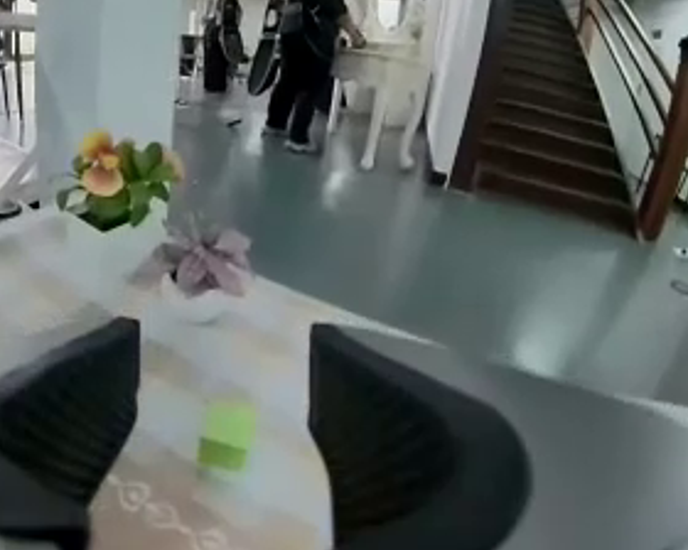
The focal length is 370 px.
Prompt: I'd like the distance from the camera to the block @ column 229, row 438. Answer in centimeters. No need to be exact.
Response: 22 centimeters

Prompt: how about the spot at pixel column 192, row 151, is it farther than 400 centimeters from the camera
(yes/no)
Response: no

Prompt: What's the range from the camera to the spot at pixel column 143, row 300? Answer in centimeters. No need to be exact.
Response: 32 centimeters

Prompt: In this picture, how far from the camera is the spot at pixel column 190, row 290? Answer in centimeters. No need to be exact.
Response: 28 centimeters

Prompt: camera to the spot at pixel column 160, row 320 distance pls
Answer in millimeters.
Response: 310 millimeters

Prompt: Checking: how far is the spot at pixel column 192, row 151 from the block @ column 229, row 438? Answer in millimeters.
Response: 2306 millimeters

